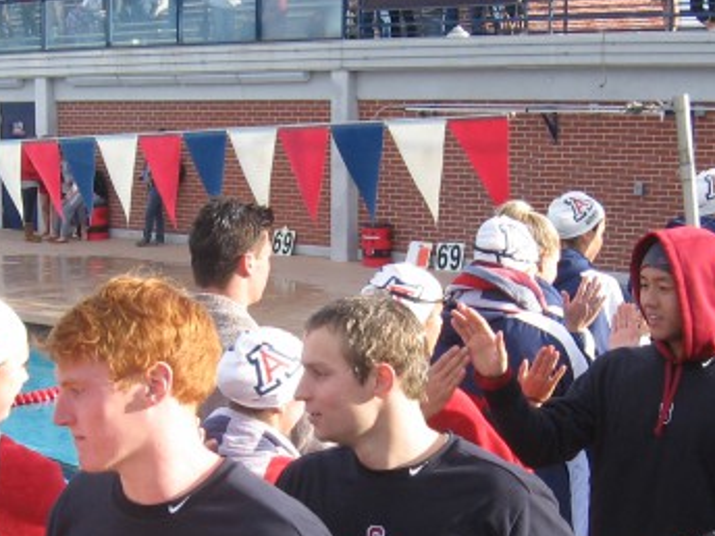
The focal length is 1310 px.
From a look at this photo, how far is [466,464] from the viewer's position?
2.47m

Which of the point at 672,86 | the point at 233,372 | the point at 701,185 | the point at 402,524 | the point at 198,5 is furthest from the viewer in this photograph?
the point at 198,5

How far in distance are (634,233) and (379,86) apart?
4.24m

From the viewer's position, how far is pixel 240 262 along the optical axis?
4109 millimetres

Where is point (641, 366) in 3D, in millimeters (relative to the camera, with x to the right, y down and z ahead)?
(726, 253, 3350)

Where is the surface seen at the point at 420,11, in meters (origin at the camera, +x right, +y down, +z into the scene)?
(0.82, -3.30, 17.14)

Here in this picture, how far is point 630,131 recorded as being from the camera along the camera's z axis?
1549 cm

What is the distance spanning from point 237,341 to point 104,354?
1268 millimetres

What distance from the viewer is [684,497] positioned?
322 cm

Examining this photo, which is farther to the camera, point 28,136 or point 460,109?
point 28,136

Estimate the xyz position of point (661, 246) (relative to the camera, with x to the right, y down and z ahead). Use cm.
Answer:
(76, -5, 330)

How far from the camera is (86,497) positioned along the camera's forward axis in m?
2.25

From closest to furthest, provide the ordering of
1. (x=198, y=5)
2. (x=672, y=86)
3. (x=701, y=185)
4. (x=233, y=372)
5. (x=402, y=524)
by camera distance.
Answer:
(x=402, y=524) → (x=233, y=372) → (x=701, y=185) → (x=672, y=86) → (x=198, y=5)

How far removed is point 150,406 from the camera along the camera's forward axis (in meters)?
2.10

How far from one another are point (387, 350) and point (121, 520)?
24.6 inches

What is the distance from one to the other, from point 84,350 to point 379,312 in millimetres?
650

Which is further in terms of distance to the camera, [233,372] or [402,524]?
[233,372]

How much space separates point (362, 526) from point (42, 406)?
881 centimetres

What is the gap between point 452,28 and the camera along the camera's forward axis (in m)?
17.2

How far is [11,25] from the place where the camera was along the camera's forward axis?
2258 centimetres

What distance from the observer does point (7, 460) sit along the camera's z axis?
10.0ft

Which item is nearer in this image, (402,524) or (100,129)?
(402,524)

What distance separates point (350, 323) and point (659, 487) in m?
1.16
